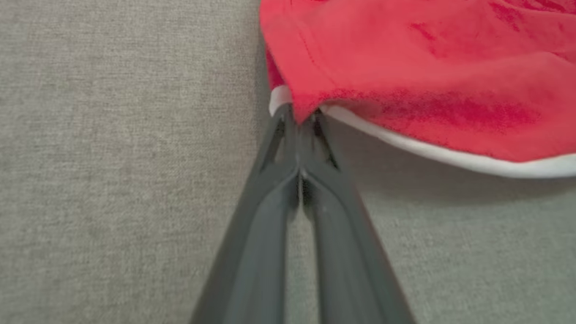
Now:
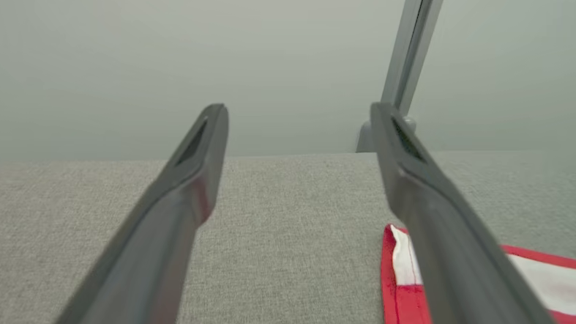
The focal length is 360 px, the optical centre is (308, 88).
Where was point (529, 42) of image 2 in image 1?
out of view
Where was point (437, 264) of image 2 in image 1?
on the gripper
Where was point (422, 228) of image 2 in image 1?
on the gripper
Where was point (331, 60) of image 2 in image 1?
out of view
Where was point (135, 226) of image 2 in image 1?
on the gripper
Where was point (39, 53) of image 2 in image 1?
out of view
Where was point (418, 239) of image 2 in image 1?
on the gripper
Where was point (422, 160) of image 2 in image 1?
on the gripper
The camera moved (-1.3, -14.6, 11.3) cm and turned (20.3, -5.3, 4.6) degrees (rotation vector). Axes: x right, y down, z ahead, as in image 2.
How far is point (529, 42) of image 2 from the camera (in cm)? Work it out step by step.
Match in image 1: out of view, so can't triangulate
Depth by eye ≈ 65.3 cm
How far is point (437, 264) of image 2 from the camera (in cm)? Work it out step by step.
Match in image 1: it moves with the camera, so can't triangulate
Depth by eye ≈ 6.4 cm
